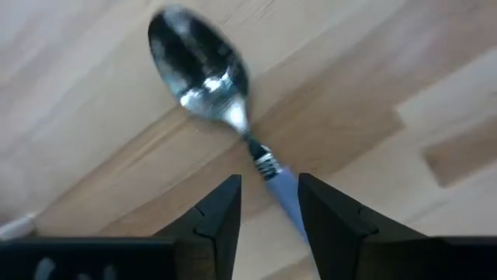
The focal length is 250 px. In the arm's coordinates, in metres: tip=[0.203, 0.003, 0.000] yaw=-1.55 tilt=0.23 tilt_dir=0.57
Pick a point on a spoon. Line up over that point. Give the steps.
Spoon: pixel (200, 66)
Spot straight below the gripper: (274, 177)
Offset right in the picture: about -0.032 m
Offset up in the picture: about 0.052 m
Picture right, in the arm's axes = (cos(yaw), sin(yaw)) = (cos(-1.55), sin(-1.55)) = (0.021, -1.000)
Picture up, in the arm's axes = (-sin(yaw), cos(yaw)) = (1.000, 0.021)
Move = offset right * picture right + offset up * picture up = -0.032 * (0.021, -1.000) + 0.052 * (1.000, 0.021) = (0.051, 0.033) m
Target = tip + move = (0.203, 0.003) + (0.051, 0.033) = (0.254, 0.036) m
Length of the move = sqrt(0.051^2 + 0.033^2) = 0.061 m
Lined up before the move (within 0.02 m)? 0.061 >= 0.02, so no
